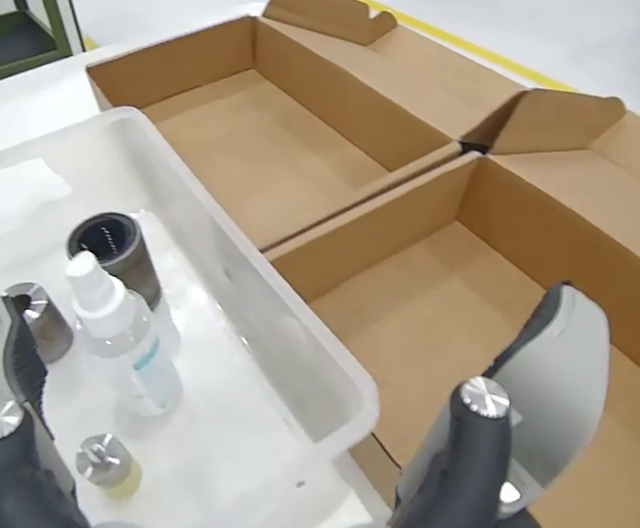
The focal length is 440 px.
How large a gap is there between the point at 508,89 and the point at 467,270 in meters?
0.317

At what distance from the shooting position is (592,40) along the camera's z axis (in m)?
2.234

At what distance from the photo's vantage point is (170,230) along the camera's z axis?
37.7 cm

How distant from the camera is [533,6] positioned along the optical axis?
247.0cm

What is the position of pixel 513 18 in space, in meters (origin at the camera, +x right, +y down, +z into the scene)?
(0.986, -1.259, 2.326)

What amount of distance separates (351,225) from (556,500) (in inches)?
8.28

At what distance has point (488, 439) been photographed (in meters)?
0.082

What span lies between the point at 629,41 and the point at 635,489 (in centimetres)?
271.2

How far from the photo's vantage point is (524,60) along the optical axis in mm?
2010

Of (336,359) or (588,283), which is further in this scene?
(588,283)

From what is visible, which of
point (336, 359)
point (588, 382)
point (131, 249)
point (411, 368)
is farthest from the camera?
point (411, 368)

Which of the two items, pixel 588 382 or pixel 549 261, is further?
pixel 549 261

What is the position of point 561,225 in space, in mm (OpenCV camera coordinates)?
(172, -28, 334)

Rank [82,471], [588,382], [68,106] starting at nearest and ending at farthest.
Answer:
[588,382] → [82,471] → [68,106]

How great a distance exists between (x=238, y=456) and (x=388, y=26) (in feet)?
2.055

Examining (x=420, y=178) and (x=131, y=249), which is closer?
(x=131, y=249)

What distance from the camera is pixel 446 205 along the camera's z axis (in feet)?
1.244

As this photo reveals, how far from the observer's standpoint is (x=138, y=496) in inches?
9.86

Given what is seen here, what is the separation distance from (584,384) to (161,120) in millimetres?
494

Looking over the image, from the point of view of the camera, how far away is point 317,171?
43.7 centimetres

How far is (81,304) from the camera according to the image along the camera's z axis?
19.4 centimetres

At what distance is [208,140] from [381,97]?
0.608 ft

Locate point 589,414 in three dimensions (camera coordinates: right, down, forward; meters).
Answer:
(0.051, 0.029, 0.088)
